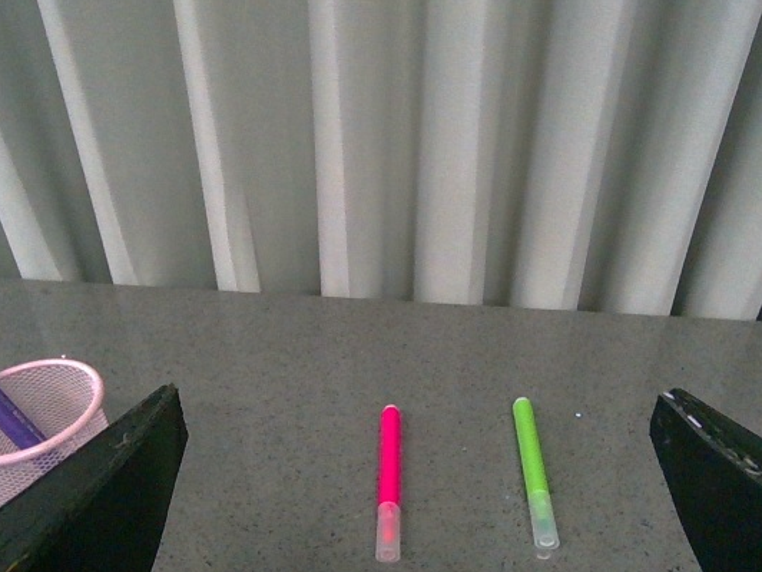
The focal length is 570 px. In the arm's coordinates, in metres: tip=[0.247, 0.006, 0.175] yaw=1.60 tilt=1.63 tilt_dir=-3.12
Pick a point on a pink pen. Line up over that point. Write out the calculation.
Pink pen: pixel (391, 420)
Spot straight below the gripper: below the picture
Error right in the picture ≈ 0.010 m
Error up in the picture ≈ 0.276 m
Picture right, in the arm's axes = (cos(yaw), sin(yaw)) = (cos(1.60), sin(1.60)) = (-0.029, 1.000)
Picture up, in the arm's axes = (-sin(yaw), cos(yaw)) = (-1.000, -0.029)
Move = error right × picture right + error up × picture up = 0.010 × (-0.029, 1.000) + 0.276 × (-1.000, -0.029) = (-0.276, 0.002) m
New position = tip + move = (0.247, 0.006) + (-0.276, 0.002) = (-0.029, 0.008) m
Distance to move = √((-0.276)² + 0.002²) = 0.276 m
Lined up before moving (within 0.02 m)? 0.276 ≥ 0.02, so no
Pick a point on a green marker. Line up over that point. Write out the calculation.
Green marker: pixel (527, 440)
Spot straight below the gripper: below the picture
Error right in the picture ≈ 0.113 m
Error up in the picture ≈ 0.253 m
Picture right, in the arm's axes = (cos(yaw), sin(yaw)) = (cos(1.60), sin(1.60)) = (-0.029, 1.000)
Picture up, in the arm's axes = (-sin(yaw), cos(yaw)) = (-1.000, -0.029)
Move = error right × picture right + error up × picture up = 0.113 × (-0.029, 1.000) + 0.253 × (-1.000, -0.029) = (-0.256, 0.106) m
New position = tip + move = (0.247, 0.006) + (-0.256, 0.106) = (-0.009, 0.112) m
Distance to move = √((-0.256)² + 0.106²) = 0.277 m
Lined up before moving (within 0.02 m)? 0.277 ≥ 0.02, so no
